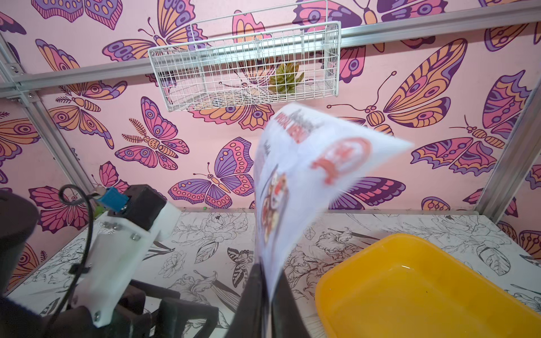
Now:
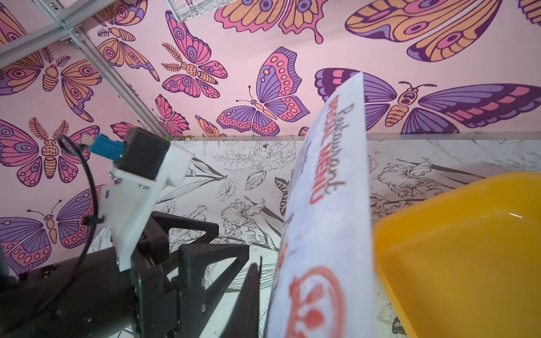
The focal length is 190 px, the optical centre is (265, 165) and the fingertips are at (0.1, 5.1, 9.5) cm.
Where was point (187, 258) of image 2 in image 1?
[173, 308]
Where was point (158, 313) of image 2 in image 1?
out of view
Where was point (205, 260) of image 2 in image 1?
[187, 313]
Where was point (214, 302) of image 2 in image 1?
out of view
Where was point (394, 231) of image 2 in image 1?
[333, 287]
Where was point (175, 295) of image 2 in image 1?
out of view
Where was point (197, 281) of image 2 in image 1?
[178, 335]
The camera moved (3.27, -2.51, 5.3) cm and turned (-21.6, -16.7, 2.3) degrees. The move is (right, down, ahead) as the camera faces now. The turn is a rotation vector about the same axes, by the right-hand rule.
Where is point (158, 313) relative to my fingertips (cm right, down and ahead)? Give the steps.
Match in image 1: out of view, so can't triangulate
Depth by eye ~ 12.5 cm
Right of the camera ~ -7.0 cm
Down from the camera ~ 9.1 cm
Offset = (right, down, depth) - fingertips = (-7.0, 9.1, 12.5) - (0.1, 5.1, 9.5) = (-7.1, 4.0, 3.0) cm
Would closing now pinch that exact spot? no
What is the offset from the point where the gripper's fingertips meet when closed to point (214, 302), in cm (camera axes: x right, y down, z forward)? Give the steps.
Match in image 1: out of view, so can't triangulate
Depth by eye ~ 15.9 cm
Right of the camera ~ -4.3 cm
Down from the camera ~ 10.6 cm
Offset = (right, down, depth) - fingertips = (-4.3, 10.6, 15.9) - (0.1, 5.1, 9.5) = (-4.4, 5.5, 6.4) cm
Would closing now pinch that exact spot? no
